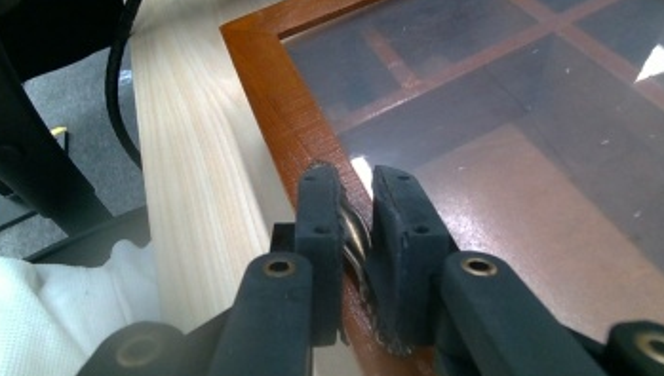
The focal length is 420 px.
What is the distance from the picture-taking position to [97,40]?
1238 millimetres

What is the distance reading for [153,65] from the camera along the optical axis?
1.036ft

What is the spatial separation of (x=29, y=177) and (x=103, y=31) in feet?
3.399

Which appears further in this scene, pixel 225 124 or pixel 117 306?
pixel 117 306

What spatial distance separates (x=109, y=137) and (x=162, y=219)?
130.5 centimetres

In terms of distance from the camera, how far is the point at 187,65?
306 mm

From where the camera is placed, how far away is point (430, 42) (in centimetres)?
20.2

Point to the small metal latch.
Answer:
(354, 234)

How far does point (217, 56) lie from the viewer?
0.304 meters

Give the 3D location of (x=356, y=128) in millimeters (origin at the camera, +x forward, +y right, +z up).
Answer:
(181, 11, 26)

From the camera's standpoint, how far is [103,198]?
3.985ft

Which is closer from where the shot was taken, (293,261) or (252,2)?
(293,261)

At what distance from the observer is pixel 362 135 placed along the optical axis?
178mm

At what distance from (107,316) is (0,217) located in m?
1.268

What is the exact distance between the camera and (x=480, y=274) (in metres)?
0.071

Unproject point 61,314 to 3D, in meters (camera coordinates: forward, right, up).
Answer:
(0.290, -0.193, -0.091)

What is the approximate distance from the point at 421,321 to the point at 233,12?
0.316 m

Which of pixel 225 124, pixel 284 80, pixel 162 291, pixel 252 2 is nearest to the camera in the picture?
pixel 284 80
